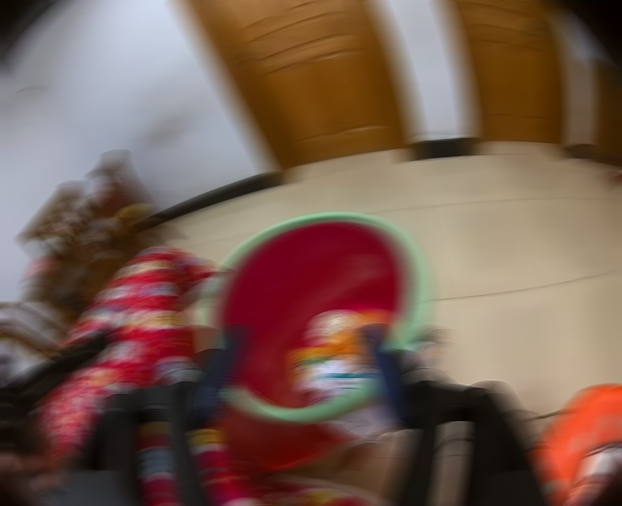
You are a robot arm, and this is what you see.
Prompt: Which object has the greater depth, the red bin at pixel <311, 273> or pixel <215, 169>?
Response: pixel <215, 169>

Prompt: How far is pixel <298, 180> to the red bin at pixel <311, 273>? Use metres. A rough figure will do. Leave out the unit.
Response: 1.4

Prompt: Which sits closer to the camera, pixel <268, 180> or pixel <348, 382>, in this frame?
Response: pixel <348, 382>

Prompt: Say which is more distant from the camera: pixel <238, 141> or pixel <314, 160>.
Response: pixel <314, 160>

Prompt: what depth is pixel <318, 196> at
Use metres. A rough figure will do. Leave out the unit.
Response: 1.4

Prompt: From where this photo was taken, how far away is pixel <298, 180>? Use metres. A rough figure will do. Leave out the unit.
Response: 1.6

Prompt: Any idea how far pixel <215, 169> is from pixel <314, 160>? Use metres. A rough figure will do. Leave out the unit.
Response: 0.7

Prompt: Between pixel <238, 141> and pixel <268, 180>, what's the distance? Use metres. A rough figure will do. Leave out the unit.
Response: 0.4

